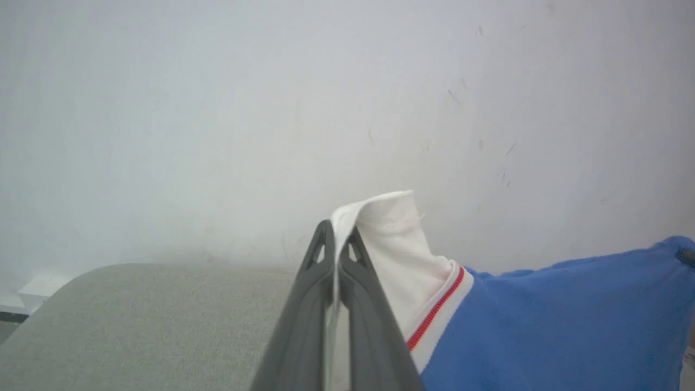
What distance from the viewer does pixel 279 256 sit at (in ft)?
1.917

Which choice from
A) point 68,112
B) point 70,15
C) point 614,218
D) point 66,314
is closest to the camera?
point 66,314

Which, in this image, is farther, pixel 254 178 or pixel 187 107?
pixel 254 178

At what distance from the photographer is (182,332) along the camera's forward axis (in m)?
0.309

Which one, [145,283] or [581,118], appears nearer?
[145,283]

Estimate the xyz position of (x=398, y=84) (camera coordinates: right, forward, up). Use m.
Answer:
(0.082, 0.418, 0.160)

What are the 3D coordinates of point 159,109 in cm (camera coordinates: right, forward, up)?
(-29.7, 42.3, 12.4)

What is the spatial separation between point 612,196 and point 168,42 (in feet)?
2.819

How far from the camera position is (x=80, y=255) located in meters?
0.570

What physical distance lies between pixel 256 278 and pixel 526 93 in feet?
1.727

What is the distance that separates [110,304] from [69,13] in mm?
406

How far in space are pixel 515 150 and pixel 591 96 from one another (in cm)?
14.9

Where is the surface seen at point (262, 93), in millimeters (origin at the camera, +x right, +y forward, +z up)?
(-129, 417, 147)

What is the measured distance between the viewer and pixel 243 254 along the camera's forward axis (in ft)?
1.898

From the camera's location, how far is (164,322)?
31.6 centimetres

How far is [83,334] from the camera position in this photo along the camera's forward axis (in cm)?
28.5

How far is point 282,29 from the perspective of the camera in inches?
14.82

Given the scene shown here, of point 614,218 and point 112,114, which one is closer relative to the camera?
point 112,114

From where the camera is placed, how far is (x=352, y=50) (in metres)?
0.393

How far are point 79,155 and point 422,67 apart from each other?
1.984 ft

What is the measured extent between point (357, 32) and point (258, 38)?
0.465 feet

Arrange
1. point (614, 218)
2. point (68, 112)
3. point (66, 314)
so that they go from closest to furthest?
point (66, 314)
point (68, 112)
point (614, 218)

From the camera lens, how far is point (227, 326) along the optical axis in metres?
0.327
